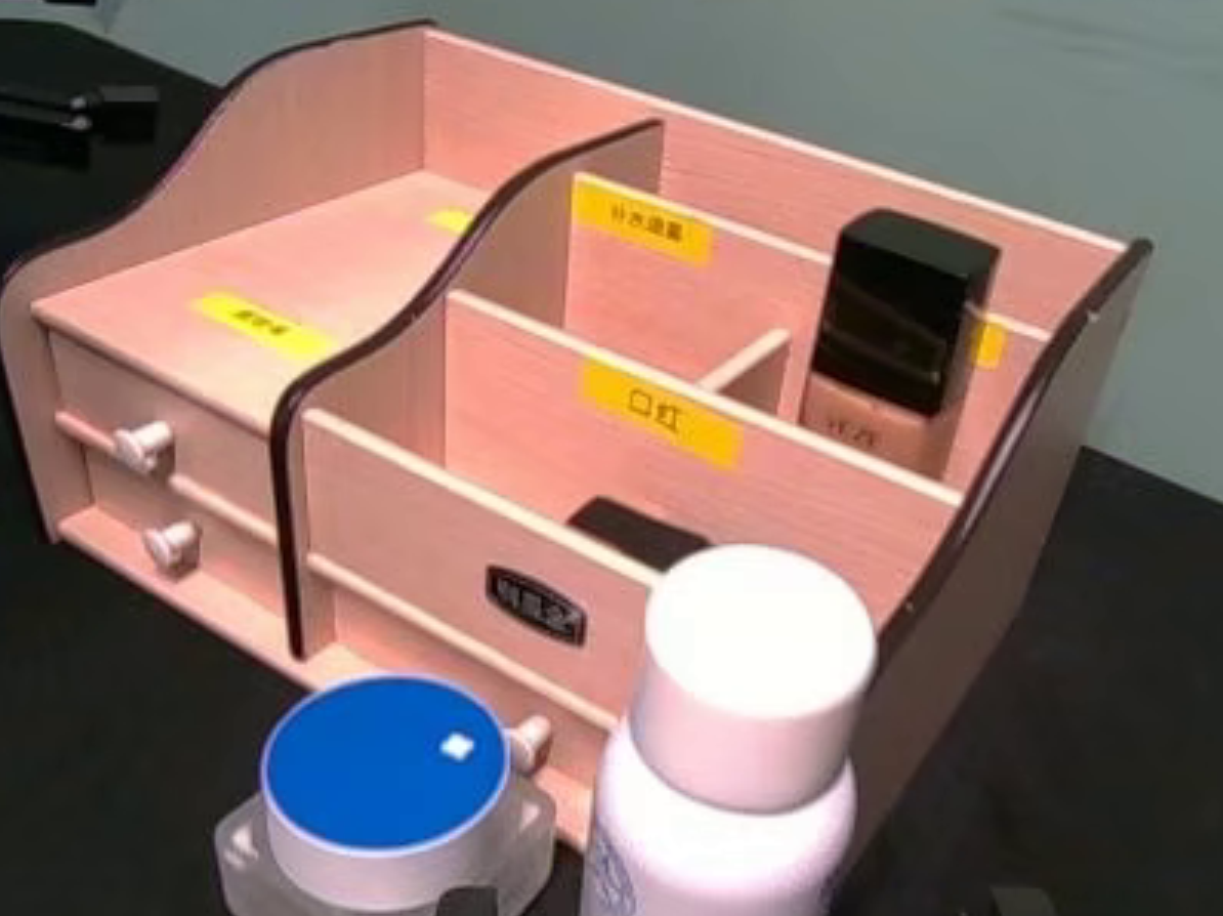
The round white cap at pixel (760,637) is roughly 3 centimeters across.
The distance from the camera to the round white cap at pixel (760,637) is 17 centimeters.
